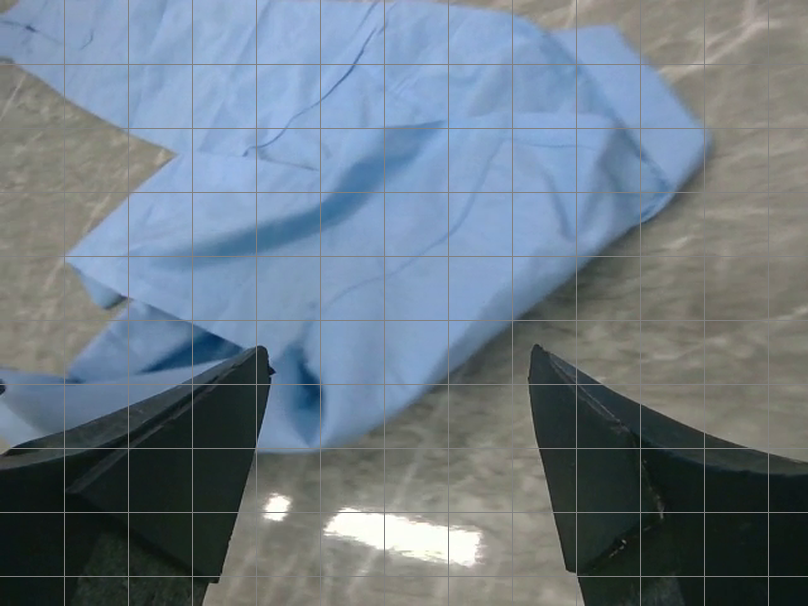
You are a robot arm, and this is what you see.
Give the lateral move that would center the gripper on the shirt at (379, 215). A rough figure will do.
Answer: 21 millimeters to the left
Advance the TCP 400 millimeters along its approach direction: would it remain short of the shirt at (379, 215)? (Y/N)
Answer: N
